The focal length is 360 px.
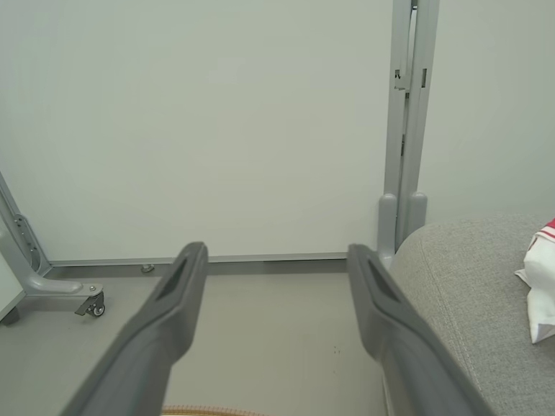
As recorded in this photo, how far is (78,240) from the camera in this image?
3.124 feet

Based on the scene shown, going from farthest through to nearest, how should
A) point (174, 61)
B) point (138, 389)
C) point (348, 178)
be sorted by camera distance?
point (348, 178) > point (174, 61) > point (138, 389)

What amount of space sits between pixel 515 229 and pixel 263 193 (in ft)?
1.719

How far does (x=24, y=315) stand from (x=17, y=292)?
0.360ft

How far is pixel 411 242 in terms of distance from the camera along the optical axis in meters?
0.512

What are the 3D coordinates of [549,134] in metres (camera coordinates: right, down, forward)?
(0.551, -0.149, 0.729)

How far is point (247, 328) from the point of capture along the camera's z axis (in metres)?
0.803

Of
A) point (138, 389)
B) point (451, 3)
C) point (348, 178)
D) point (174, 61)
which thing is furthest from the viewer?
point (348, 178)

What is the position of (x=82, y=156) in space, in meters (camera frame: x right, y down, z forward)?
(-0.470, -0.124, 0.835)

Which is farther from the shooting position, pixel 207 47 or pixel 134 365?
pixel 207 47

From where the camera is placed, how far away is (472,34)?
66.3 cm

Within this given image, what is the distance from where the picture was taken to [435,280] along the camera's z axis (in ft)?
1.353

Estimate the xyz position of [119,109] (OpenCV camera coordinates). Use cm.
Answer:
(-35.1, -21.8, 77.6)

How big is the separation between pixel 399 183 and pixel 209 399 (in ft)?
1.978

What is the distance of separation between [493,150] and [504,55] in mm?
183

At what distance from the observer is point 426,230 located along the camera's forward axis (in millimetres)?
511

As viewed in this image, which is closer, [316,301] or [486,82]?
[486,82]

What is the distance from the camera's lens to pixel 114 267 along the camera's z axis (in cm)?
103.4

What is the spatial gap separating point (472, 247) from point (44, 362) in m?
0.899

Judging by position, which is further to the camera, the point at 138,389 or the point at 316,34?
the point at 316,34

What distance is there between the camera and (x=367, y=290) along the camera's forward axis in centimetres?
9.1

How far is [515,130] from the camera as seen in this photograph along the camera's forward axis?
2.402 feet

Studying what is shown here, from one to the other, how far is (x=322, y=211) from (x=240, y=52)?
1.291ft
